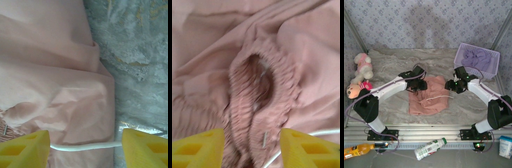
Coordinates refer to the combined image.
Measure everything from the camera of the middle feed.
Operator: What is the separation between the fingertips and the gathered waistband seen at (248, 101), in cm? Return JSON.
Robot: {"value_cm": 5.6}
